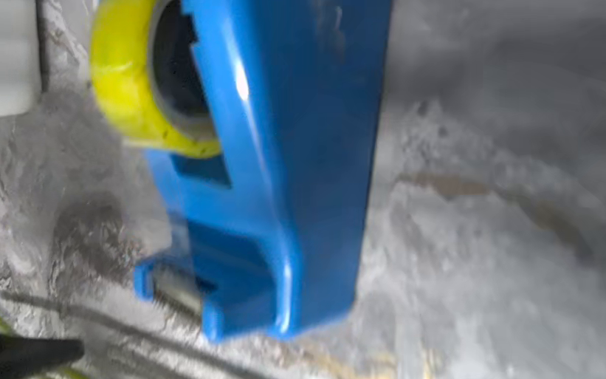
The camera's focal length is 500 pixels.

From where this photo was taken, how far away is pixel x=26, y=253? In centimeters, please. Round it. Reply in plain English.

The camera's distance to pixel x=26, y=253 comes out to 29 centimeters.

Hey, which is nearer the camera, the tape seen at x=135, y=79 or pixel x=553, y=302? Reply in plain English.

Between the tape seen at x=135, y=79 and pixel x=553, y=302, the lens is nearest to the tape seen at x=135, y=79.

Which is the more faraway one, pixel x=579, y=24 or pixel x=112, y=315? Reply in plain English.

Out of pixel x=579, y=24 and pixel x=112, y=315, the one further from the camera is pixel x=112, y=315.

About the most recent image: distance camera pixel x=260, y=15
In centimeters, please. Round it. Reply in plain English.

The camera sees pixel x=260, y=15 at a depth of 10 centimeters.

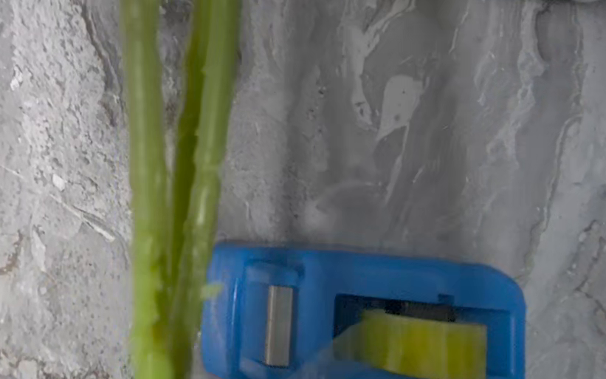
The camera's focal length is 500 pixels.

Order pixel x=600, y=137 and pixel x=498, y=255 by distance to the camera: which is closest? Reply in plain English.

Of pixel x=600, y=137 and pixel x=498, y=255, nearest the camera position is pixel x=498, y=255.

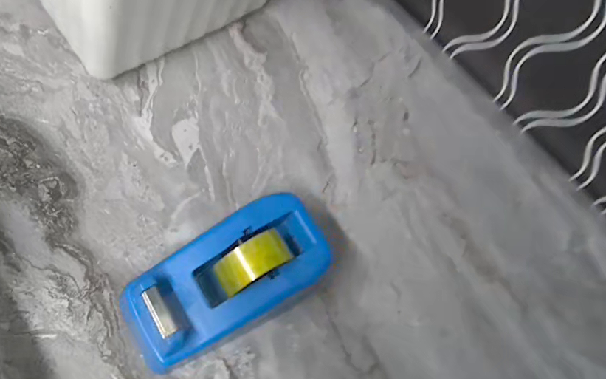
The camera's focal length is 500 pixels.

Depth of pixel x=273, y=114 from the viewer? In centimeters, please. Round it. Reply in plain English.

Along the camera's viewing axis, pixel x=273, y=114 is 38 centimeters out.

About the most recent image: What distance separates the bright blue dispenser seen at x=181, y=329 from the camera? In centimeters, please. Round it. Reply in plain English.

The range from the camera to the bright blue dispenser seen at x=181, y=329 is 26 centimeters.

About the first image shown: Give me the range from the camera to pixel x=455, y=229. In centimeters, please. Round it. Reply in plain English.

The camera is separated from pixel x=455, y=229 by 13 centimeters.

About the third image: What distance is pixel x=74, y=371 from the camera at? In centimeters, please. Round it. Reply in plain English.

Seen from the camera, pixel x=74, y=371 lies at a depth of 26 centimeters.

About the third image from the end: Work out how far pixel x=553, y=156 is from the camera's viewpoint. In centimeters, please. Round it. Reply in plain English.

The camera is separated from pixel x=553, y=156 by 12 centimeters.

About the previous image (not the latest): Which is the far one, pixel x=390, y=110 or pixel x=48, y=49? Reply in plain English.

In terms of distance to the camera, between pixel x=390, y=110 and pixel x=48, y=49 the larger belongs to pixel x=390, y=110.

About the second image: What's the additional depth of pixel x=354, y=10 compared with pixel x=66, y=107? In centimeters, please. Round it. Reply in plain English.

Relative to pixel x=66, y=107, pixel x=354, y=10 is further back by 8 centimeters.

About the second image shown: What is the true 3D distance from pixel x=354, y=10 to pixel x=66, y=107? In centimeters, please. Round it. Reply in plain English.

Between pixel x=354, y=10 and pixel x=66, y=107, the distance is 15 centimeters.

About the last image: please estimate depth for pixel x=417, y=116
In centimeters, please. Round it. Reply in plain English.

The scene depth at pixel x=417, y=116 is 43 centimeters.

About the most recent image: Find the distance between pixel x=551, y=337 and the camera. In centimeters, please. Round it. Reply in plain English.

The z-distance from the camera to pixel x=551, y=337 is 39 centimeters.

